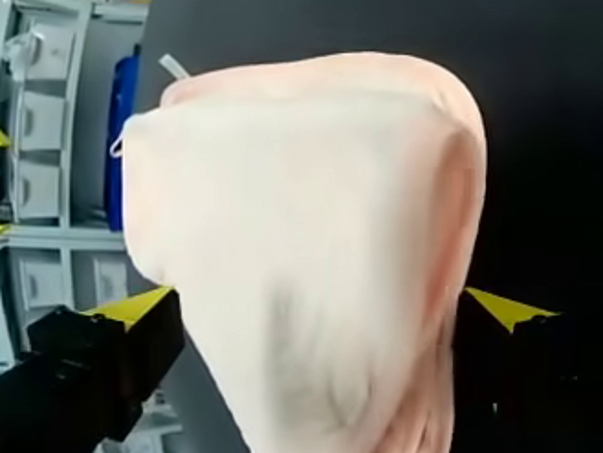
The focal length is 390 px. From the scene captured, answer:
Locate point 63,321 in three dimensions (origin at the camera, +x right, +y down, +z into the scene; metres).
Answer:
(-0.054, 0.024, 0.075)

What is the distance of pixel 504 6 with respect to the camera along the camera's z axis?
91 millimetres

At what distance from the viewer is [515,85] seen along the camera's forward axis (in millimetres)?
93

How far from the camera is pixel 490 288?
0.107 metres

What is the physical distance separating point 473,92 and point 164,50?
508 millimetres

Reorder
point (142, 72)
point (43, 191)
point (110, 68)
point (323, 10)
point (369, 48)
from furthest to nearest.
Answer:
point (110, 68) → point (43, 191) → point (142, 72) → point (323, 10) → point (369, 48)

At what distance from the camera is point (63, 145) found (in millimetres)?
1806

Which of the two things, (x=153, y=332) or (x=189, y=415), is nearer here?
(x=153, y=332)

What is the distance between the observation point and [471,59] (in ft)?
0.344

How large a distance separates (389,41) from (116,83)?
231.4cm

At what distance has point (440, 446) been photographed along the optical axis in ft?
0.365

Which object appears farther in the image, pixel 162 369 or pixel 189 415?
pixel 189 415

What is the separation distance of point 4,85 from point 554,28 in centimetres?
231.0

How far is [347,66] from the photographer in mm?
144

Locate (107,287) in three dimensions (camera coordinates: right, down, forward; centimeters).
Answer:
(-117.6, 40.4, 213.3)

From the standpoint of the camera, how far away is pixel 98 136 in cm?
219.1

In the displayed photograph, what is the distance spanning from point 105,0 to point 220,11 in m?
1.906
